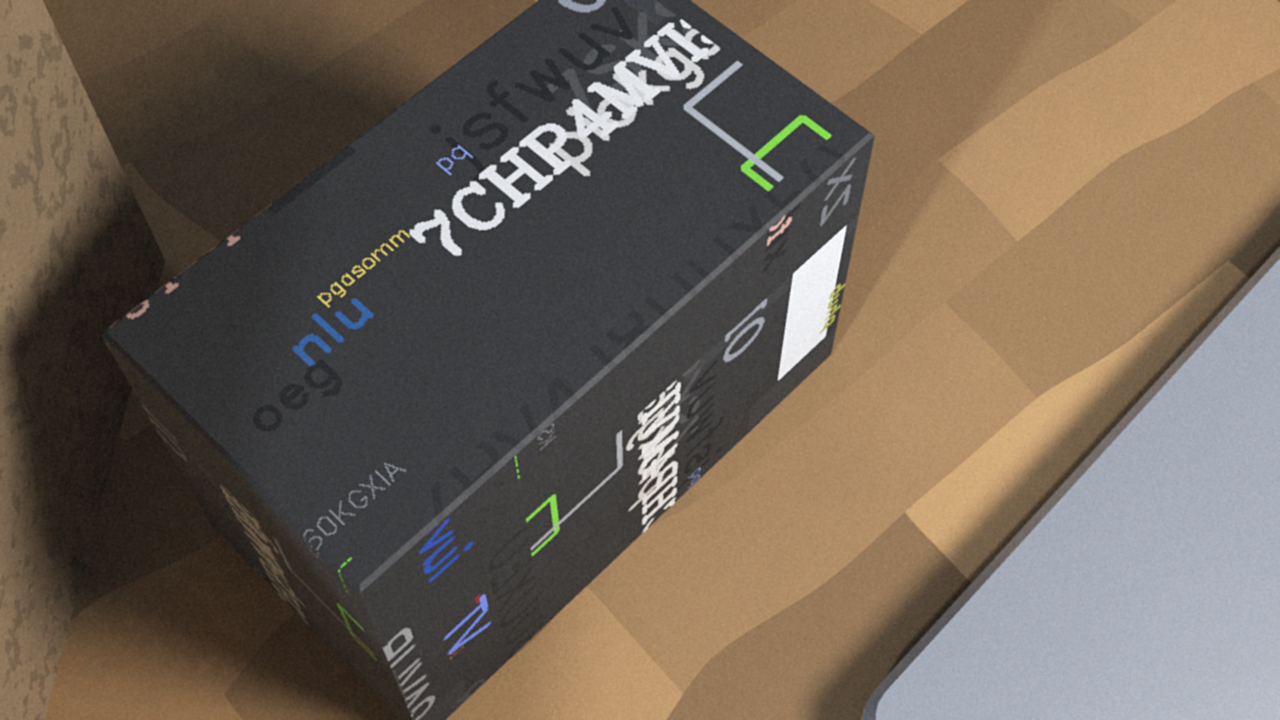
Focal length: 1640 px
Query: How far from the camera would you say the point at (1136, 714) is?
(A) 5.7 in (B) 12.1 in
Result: B
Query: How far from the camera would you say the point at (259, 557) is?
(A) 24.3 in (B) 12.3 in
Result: B
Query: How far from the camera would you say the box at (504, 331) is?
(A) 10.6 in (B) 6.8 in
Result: A
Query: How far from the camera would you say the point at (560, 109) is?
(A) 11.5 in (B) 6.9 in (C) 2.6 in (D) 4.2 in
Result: A
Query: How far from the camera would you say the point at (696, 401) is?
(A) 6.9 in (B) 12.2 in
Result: B
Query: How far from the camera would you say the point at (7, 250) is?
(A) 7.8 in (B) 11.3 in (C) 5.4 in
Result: B
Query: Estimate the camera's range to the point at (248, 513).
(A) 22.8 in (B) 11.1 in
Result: B
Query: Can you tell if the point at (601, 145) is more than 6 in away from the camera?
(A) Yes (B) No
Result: A
